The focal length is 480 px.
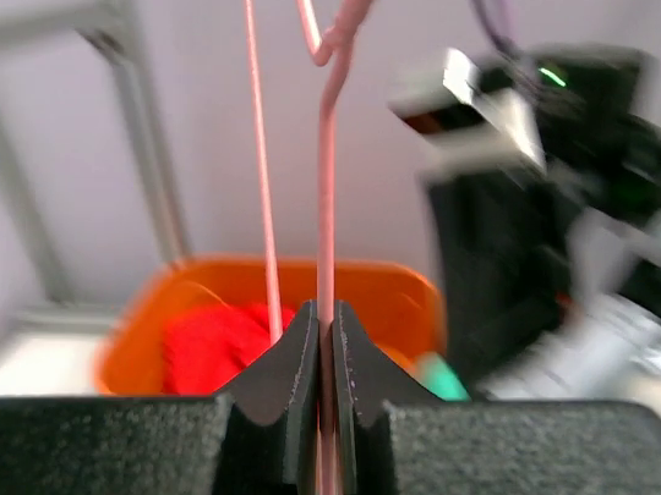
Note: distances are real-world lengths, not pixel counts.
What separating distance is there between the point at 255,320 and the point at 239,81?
1.112ft

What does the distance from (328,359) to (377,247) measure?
635 millimetres

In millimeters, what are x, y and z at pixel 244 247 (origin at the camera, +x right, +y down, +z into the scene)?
(-144, 0, 801)

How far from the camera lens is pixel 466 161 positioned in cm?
25.2

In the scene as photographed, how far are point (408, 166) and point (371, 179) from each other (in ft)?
0.182

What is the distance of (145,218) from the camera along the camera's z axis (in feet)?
2.670

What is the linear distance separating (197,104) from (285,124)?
5.25 inches

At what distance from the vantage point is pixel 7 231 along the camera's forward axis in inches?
31.65

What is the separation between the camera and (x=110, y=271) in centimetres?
89.2

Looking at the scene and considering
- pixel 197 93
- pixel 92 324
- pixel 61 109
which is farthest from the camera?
pixel 92 324

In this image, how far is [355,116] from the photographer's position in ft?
2.153

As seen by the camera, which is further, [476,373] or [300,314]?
[476,373]

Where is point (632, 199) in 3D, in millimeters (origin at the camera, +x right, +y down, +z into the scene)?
(176, -28, 278)

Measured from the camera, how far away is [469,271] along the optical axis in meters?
0.256

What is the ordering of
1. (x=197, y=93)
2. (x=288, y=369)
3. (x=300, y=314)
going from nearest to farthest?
(x=288, y=369) → (x=300, y=314) → (x=197, y=93)

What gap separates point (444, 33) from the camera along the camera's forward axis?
0.584m

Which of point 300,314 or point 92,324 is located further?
point 92,324

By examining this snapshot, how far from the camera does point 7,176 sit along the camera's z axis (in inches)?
31.11

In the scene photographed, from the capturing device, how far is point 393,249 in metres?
0.745

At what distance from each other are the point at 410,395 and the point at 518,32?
612mm

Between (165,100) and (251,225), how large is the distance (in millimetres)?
224

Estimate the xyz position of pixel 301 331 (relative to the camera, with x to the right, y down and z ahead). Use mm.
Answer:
(-7, 20, 116)

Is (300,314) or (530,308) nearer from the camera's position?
(300,314)
